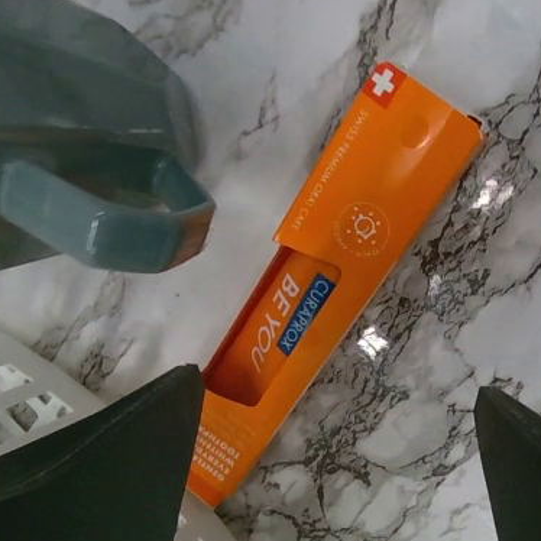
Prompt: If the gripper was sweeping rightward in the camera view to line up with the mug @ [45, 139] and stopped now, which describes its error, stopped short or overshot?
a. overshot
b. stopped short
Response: a. overshot

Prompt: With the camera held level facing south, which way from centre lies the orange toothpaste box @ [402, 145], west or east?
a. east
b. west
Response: b. west

